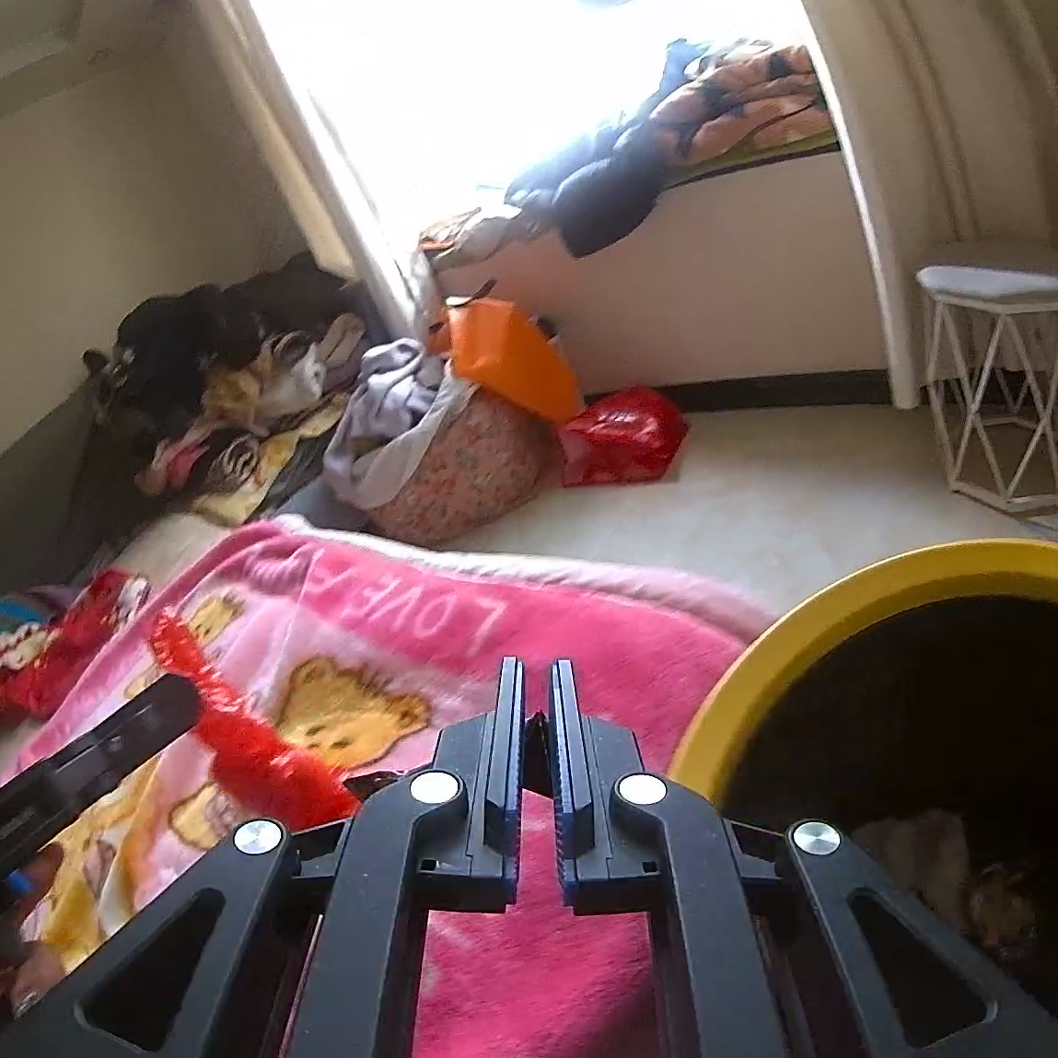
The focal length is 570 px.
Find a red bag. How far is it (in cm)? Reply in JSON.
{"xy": [623, 437], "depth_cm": 142.9}
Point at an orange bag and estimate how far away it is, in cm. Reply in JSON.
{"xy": [501, 350], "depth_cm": 143.8}
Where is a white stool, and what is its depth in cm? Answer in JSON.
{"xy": [1012, 396], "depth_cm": 90.9}
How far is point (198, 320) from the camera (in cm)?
143.5
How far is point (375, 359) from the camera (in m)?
1.491
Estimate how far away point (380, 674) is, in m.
0.388
